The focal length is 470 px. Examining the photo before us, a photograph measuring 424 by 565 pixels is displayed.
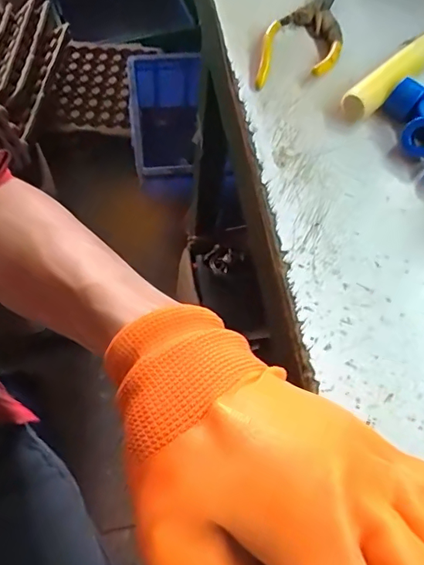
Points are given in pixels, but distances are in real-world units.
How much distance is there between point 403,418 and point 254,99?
242mm

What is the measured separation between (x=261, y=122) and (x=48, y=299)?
0.653 feet

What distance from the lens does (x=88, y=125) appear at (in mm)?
1151

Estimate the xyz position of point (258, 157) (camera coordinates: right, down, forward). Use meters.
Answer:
(0.033, -0.090, 0.329)

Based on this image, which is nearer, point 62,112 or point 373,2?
point 373,2

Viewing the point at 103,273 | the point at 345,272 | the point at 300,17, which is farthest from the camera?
the point at 300,17

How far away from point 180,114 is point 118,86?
0.834 ft

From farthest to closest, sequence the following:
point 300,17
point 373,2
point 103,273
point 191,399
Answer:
point 373,2, point 300,17, point 103,273, point 191,399

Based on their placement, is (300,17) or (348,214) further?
(300,17)

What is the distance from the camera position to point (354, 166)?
1.099 ft

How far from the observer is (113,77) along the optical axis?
123.8cm

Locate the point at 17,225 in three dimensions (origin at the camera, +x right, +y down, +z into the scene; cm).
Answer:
(-13.0, -3.8, 30.7)

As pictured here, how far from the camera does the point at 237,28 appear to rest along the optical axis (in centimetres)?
39.9

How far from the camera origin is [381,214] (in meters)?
0.32

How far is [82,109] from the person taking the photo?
1179 millimetres

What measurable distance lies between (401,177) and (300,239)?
94mm

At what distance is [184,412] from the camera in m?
0.19

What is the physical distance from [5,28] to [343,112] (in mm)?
1271

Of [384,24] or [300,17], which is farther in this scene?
[384,24]

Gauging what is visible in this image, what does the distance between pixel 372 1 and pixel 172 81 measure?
25.69 inches

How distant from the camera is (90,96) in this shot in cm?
121.5

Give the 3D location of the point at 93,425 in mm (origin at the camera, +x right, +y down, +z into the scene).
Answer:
(-240, 286, 960)

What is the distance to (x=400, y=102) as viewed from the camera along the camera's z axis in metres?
0.35
